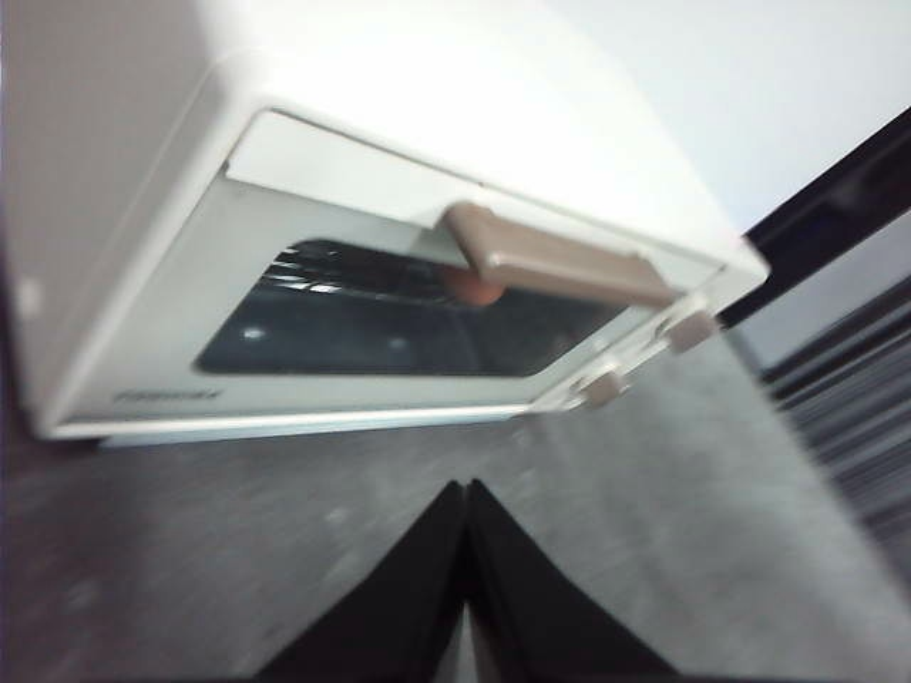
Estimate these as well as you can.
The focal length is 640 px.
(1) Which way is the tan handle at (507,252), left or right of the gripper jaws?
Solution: Right
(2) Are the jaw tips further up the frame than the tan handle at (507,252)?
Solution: No
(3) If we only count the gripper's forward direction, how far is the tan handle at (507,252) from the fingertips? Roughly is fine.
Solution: Approx. 4 in
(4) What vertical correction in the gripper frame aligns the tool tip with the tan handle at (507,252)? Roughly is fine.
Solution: 1 in up
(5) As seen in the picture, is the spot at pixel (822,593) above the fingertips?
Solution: No
